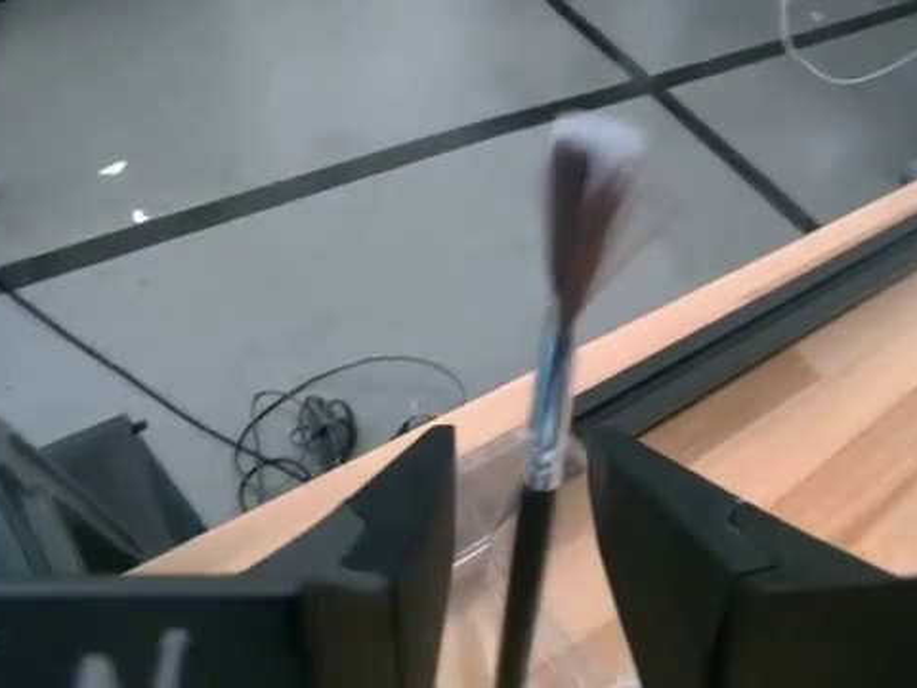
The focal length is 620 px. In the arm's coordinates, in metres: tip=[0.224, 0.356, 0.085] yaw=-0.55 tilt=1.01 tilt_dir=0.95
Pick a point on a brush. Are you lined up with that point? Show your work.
Brush: at (558, 413)
Going straight down, the gripper lands at: (508, 504)
Gap right in the picture ≈ 0.007 m
Gap up in the picture ≈ 0.011 m
Picture right, in the arm's axes = (cos(yaw), sin(yaw)) = (cos(-0.55), sin(-0.55)) = (0.853, -0.523)
Picture up, in the arm's axes = (-sin(yaw), cos(yaw)) = (0.523, 0.853)
Move = gap right · picture right + gap up · picture up = 0.007 · (0.853, -0.523) + 0.011 · (0.523, 0.853) = (0.012, 0.006) m
New position = tip + move = (0.224, 0.356) + (0.012, 0.006) = (0.236, 0.362) m
Length of the move = √(0.012² + 0.006²) = 0.013 m
Lined up (within 0.02 m)? 0.013 < 0.02, so yes
